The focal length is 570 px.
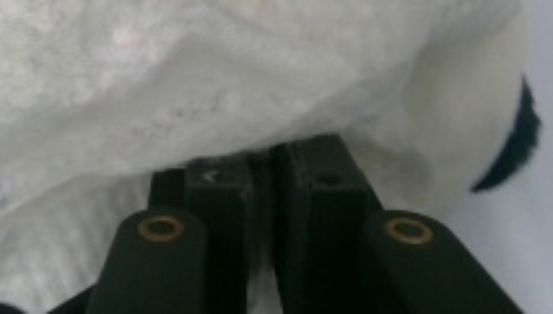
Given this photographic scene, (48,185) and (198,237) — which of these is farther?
(48,185)

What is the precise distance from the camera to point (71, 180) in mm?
92

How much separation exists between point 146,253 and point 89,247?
1.08 inches

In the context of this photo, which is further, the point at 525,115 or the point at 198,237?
the point at 525,115

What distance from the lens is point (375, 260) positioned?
0.069 metres

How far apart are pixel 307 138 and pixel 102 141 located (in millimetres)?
33

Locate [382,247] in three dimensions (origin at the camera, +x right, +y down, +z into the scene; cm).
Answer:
(1.2, 1.0, 7.0)

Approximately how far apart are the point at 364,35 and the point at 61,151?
0.169ft

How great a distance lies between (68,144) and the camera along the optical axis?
0.089 meters

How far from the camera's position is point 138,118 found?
0.285 feet

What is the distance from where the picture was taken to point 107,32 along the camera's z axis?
78mm

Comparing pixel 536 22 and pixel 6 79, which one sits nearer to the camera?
pixel 6 79

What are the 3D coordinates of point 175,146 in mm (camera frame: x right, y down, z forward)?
(-16, -2, 89)

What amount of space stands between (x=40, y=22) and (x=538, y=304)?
204mm

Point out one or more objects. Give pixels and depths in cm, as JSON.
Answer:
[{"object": "wipe", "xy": [138, 45], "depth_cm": 7.9}]

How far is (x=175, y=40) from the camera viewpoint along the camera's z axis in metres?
0.078

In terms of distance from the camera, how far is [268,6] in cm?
8.6

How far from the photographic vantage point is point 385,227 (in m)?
0.074
